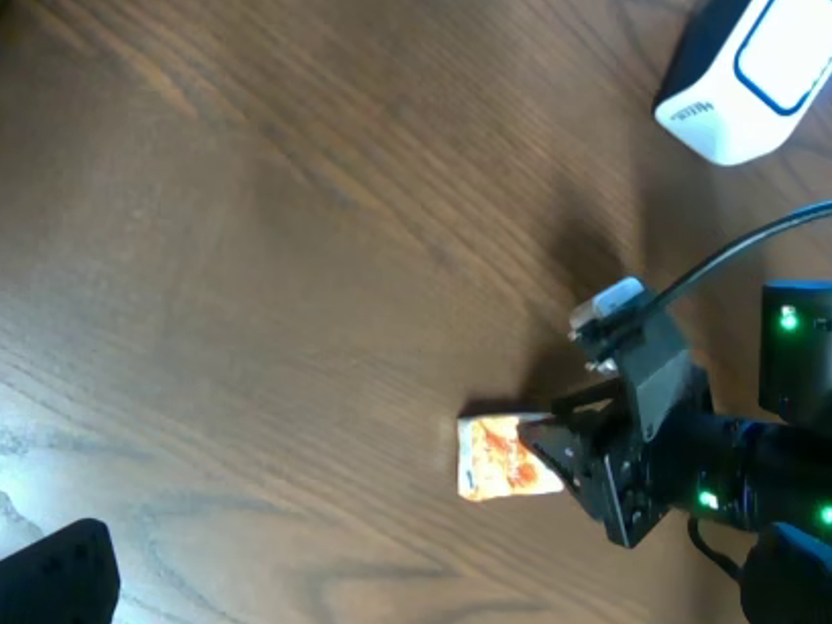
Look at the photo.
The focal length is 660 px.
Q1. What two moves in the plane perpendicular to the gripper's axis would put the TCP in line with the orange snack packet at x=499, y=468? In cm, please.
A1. It's 4.8cm right and 20.7cm down in the gripper's frame.

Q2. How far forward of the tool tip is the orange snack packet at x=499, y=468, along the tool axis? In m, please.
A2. Around 0.284m forward.

